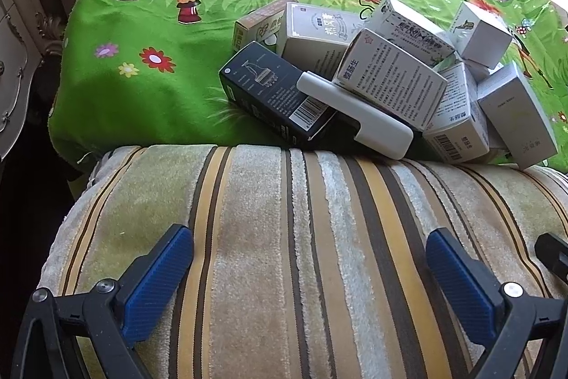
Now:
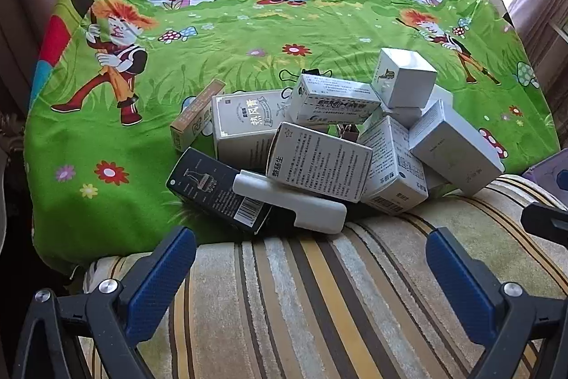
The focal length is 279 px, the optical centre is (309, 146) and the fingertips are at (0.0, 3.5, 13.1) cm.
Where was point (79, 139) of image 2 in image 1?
[130, 23]
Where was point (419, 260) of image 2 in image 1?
[478, 207]
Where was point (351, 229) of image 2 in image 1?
[408, 163]
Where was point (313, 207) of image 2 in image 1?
[379, 122]
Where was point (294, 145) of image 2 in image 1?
[372, 52]
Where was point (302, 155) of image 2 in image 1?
[378, 65]
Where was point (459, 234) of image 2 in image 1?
[512, 198]
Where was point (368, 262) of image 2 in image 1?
[428, 193]
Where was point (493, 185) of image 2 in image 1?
[541, 168]
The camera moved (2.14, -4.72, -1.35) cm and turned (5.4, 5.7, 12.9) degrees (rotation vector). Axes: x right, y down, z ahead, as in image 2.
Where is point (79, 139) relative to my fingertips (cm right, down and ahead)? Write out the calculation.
In image 1: (130, 23)
Lens distortion: too large to triangulate
Depth by eye ≈ 21.1 cm
Right of the camera ≈ -23.4 cm
Down from the camera ≈ -0.7 cm
From the fingertips = (right, down, depth) - fingertips = (-23.4, -0.7, 21.1) - (0.0, 3.5, 13.1) = (-23.4, -4.2, 8.0) cm
If I closed now, would that point be between the fingertips? no
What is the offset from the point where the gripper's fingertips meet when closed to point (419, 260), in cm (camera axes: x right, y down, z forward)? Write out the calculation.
In image 1: (478, 207)
Lens distortion: too large to triangulate
Depth by eye ≈ 16.2 cm
Right of the camera ≈ 7.2 cm
Down from the camera ≈ 7.5 cm
From the fingertips = (right, down, depth) - fingertips = (7.2, 7.5, 16.2) - (0.0, 3.5, 13.1) = (7.2, 4.0, 3.1) cm
If I closed now, would that point be between the fingertips? no
